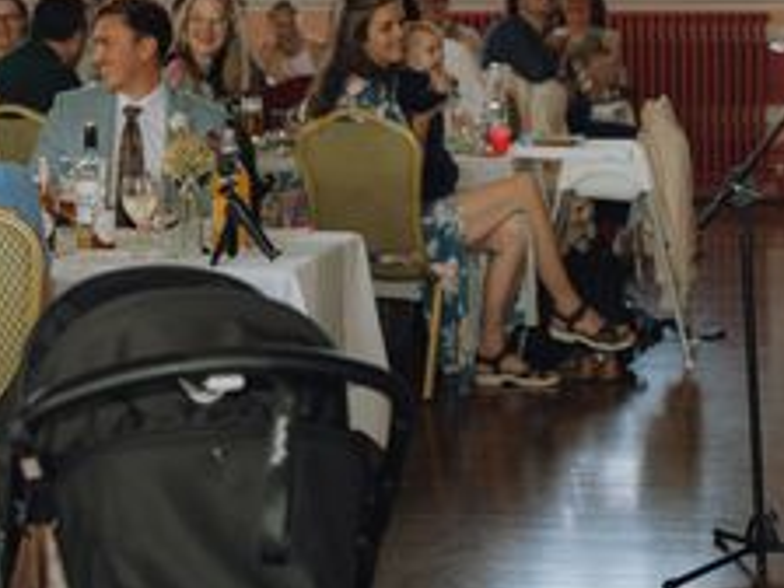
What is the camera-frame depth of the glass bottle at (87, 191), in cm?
635.9
